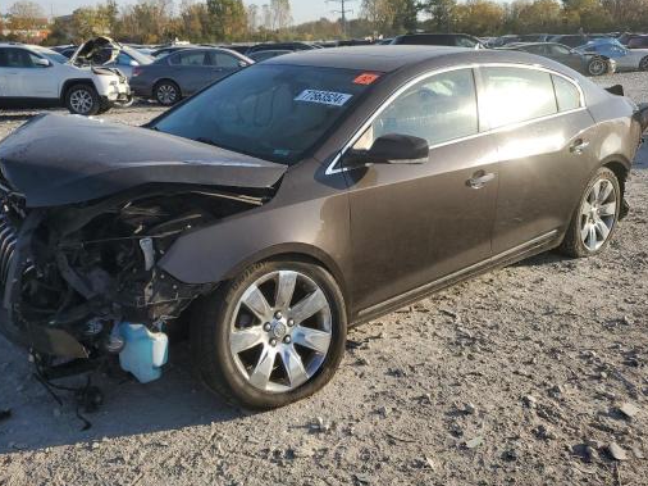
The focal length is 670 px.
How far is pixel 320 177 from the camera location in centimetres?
332

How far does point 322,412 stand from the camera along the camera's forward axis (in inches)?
128

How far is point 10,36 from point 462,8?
176 feet

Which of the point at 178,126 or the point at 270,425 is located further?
the point at 178,126

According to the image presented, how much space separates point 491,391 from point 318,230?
1203mm

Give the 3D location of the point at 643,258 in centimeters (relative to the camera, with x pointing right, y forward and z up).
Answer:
(251, 537, -12)

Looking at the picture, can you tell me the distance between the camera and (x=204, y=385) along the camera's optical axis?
3255 mm

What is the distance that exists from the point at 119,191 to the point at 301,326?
3.67 ft

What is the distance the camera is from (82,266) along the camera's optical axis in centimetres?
296

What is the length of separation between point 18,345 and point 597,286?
379cm

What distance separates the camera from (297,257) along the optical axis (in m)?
3.21

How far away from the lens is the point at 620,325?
4.22 m

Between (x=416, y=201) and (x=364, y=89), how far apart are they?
692mm

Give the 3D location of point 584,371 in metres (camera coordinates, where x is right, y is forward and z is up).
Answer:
(1.39, 3.66, -0.68)

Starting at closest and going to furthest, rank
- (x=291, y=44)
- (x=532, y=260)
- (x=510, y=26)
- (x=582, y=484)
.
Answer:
(x=582, y=484) → (x=532, y=260) → (x=291, y=44) → (x=510, y=26)

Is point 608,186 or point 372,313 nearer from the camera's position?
point 372,313

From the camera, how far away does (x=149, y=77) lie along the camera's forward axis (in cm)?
1724

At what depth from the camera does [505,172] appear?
422cm

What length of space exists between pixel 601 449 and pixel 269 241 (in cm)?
171

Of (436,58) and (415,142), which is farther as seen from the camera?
(436,58)

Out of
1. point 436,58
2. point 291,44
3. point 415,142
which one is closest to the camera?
point 415,142

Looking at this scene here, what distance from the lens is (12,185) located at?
2.93 metres

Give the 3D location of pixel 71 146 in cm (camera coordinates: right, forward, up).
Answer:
(-122, 314, 46)
